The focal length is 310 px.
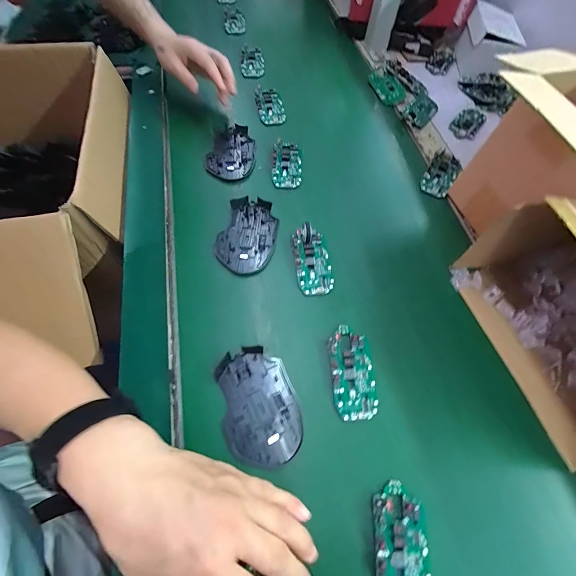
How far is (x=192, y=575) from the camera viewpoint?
173 mm

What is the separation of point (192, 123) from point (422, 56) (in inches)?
18.63

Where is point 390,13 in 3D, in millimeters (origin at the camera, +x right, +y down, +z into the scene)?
(184, -495, 563)

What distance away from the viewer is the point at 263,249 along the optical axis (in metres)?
0.408

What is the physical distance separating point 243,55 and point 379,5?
0.259 meters

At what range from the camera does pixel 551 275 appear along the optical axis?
0.395 m

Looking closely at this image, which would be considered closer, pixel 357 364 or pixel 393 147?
pixel 357 364

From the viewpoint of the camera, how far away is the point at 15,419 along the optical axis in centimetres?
23.1

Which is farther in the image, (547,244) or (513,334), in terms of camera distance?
(547,244)

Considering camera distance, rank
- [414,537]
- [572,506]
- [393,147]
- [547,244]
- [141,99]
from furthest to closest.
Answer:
[393,147] → [141,99] → [547,244] → [572,506] → [414,537]

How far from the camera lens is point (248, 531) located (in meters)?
0.197

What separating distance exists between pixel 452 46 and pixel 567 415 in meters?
0.692

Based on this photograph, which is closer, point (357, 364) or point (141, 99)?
point (357, 364)

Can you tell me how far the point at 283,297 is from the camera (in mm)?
376

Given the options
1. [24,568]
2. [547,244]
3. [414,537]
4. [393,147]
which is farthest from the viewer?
[393,147]

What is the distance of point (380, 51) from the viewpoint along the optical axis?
0.605 m

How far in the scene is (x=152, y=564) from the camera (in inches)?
6.91

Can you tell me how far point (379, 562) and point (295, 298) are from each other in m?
0.255

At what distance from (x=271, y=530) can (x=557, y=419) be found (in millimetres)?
317

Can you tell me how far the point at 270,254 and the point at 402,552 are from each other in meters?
0.326

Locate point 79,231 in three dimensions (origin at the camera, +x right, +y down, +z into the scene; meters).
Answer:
(-0.244, -0.065, 0.365)

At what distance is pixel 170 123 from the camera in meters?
0.486

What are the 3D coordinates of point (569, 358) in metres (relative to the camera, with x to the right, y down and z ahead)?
(0.315, 0.079, 0.349)
